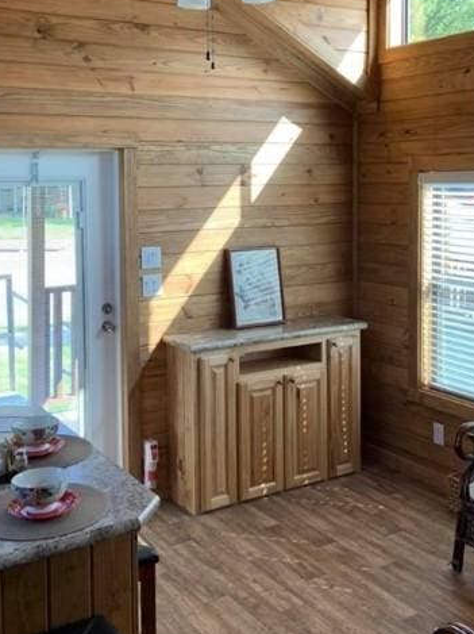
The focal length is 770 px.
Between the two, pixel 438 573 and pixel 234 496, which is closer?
pixel 438 573

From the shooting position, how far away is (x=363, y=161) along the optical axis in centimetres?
494

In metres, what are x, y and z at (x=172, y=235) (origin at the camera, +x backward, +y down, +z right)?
(-4.37, -0.46, -0.37)

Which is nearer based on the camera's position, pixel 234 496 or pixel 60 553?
pixel 60 553

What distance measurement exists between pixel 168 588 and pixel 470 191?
258 centimetres

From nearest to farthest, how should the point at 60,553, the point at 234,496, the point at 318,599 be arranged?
the point at 60,553 → the point at 318,599 → the point at 234,496

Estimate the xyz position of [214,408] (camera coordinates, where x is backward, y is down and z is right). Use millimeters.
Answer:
(-4261, 492, -126)

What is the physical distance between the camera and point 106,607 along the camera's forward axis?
7.25 ft

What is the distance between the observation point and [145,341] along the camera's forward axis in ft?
14.3

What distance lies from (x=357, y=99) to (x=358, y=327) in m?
1.45

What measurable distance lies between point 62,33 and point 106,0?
0.31 metres

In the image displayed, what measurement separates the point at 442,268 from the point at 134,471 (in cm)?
211

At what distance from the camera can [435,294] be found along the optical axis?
4.60m

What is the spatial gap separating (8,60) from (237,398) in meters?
2.15

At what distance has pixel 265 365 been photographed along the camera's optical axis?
180 inches

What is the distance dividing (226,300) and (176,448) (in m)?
0.89

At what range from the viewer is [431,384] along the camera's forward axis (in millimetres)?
4693

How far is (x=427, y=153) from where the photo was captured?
4445 millimetres

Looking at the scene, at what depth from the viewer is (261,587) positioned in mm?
3607

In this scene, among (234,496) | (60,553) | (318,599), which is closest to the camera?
(60,553)

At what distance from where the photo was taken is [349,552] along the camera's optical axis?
3916mm

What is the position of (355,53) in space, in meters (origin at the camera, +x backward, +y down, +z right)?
(-4.60, -1.61, 0.73)

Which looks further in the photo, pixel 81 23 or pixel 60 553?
pixel 81 23
